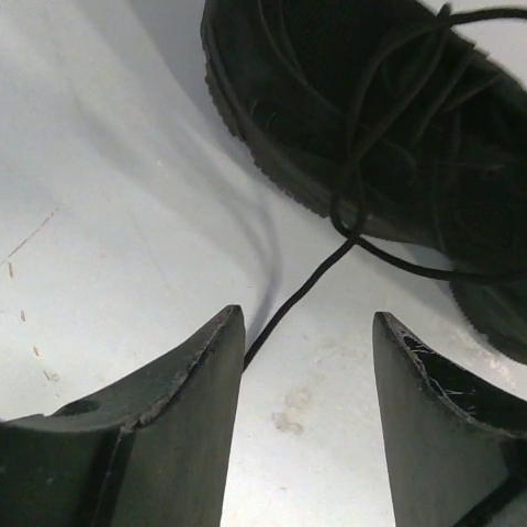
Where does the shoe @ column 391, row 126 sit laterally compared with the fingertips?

For the shoe @ column 391, row 126: 32mm right.

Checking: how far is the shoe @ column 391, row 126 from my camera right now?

I'd estimate 172mm.

